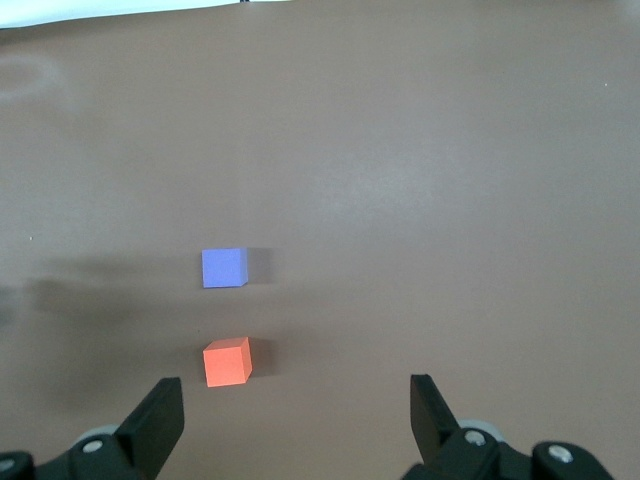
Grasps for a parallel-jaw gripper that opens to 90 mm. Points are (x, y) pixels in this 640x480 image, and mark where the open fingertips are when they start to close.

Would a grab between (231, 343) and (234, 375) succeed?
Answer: No

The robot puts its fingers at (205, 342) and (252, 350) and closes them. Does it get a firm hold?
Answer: Yes

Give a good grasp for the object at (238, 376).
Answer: [[230, 333], [235, 385]]

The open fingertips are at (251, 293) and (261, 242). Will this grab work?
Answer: No

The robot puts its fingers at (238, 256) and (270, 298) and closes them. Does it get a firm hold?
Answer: No

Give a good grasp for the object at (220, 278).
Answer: [[218, 290], [233, 241]]

